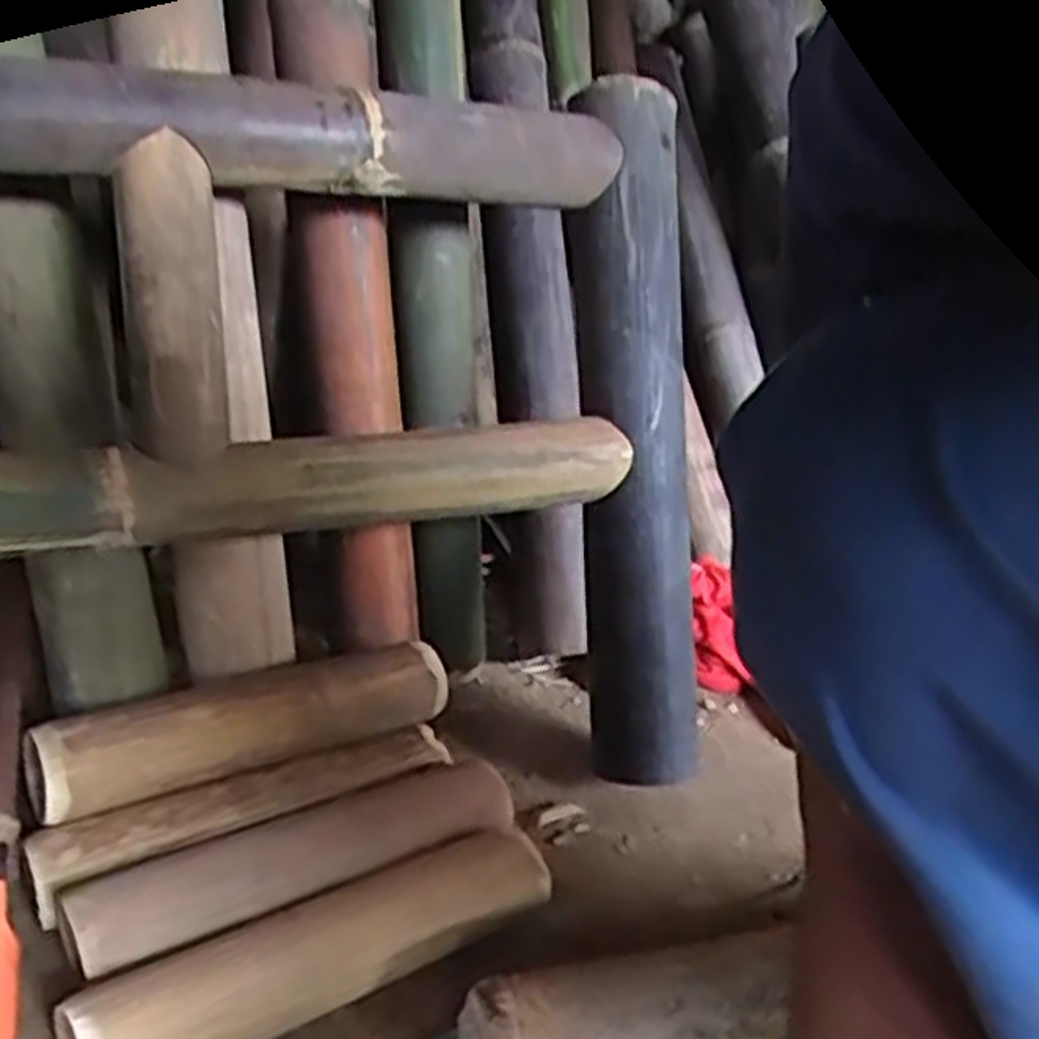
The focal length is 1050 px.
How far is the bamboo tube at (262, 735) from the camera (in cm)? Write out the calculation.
Opposite edges: (26, 781), (442, 665)
Real span ≈ 27.7 cm
Span in the image = sqrt((442 - 26)^2 + (781 - 665)^2) = 432 px
Depth = focal length * real span / span in the image = 1050 * 27.7 / 432 = 67.3 cm
